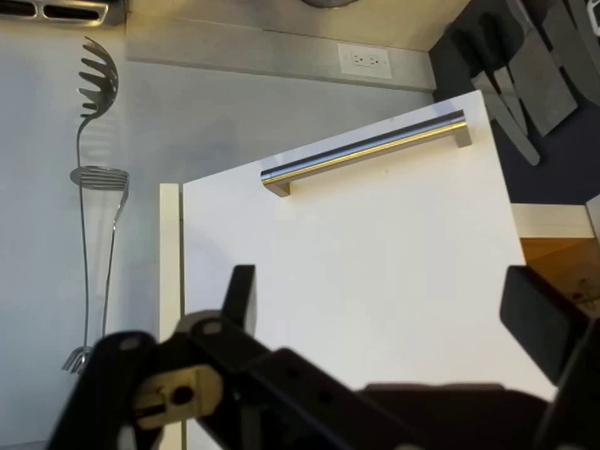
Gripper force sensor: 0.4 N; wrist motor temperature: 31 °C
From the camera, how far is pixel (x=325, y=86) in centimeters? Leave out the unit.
104.3
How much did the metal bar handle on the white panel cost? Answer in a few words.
I can't tell from a photo.
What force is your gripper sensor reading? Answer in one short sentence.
My gripper force sensor reads 0.4 N.
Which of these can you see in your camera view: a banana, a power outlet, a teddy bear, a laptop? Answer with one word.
Outlet
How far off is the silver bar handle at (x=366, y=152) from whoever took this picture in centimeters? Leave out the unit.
37.9
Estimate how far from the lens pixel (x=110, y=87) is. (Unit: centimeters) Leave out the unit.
50.9
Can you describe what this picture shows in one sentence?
A black gripper is in front of a white cabinet door with a metal bar handle, with metal utensils lying on a pale surface to the left and more utensils on a dark surface at the upper right.
